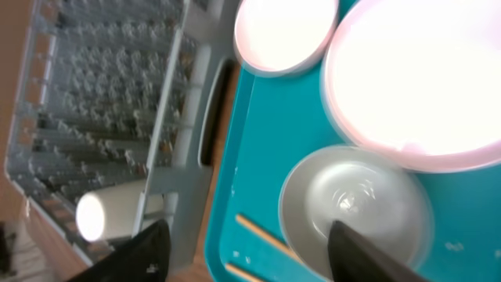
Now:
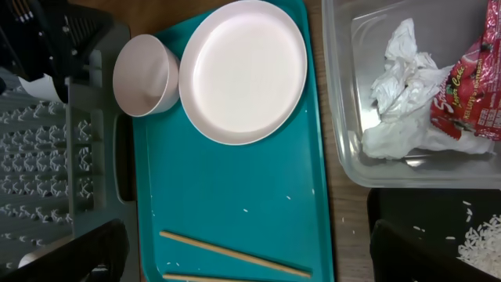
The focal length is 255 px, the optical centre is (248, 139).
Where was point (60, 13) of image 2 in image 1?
out of view
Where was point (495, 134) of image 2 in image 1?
out of view
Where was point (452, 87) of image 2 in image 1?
out of view
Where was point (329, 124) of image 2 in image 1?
out of view
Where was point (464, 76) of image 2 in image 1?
out of view
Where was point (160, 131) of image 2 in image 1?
[272, 95]
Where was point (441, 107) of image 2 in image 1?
out of view
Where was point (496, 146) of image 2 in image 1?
out of view
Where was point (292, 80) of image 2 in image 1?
out of view
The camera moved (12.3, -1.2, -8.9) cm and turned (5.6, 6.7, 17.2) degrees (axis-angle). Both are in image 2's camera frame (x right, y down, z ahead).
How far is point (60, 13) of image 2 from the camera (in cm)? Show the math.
Match in image 1: out of view, so can't triangulate
Estimated depth ≈ 22.3 cm
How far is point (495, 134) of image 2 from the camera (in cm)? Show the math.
Match in image 1: out of view, so can't triangulate
Estimated depth ≈ 18.5 cm
